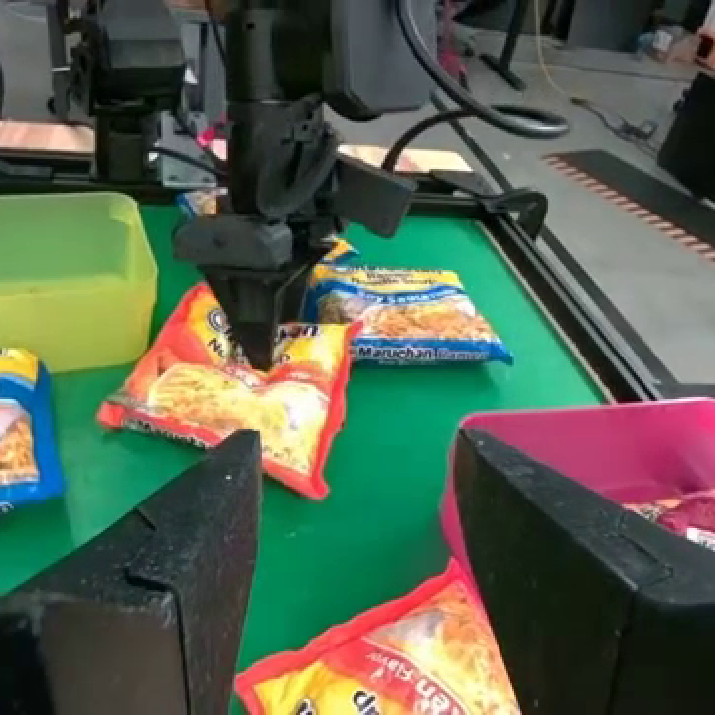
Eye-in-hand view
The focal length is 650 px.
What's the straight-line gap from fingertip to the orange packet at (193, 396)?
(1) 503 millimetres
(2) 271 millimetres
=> (2) 271 millimetres
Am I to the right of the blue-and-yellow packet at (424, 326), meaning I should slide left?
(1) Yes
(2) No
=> (2) No
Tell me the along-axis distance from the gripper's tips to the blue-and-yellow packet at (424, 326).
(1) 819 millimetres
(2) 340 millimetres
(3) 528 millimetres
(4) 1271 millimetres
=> (2) 340 millimetres
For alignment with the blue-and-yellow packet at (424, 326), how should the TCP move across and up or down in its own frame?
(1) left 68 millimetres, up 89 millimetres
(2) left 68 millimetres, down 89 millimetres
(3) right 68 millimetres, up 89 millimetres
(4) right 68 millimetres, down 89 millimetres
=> (4) right 68 millimetres, down 89 millimetres
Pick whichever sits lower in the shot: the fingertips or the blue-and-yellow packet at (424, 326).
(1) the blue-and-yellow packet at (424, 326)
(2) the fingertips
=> (2) the fingertips
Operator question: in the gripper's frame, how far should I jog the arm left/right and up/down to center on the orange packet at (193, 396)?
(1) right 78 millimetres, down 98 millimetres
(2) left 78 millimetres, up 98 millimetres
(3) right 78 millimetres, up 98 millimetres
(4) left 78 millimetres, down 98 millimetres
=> (4) left 78 millimetres, down 98 millimetres
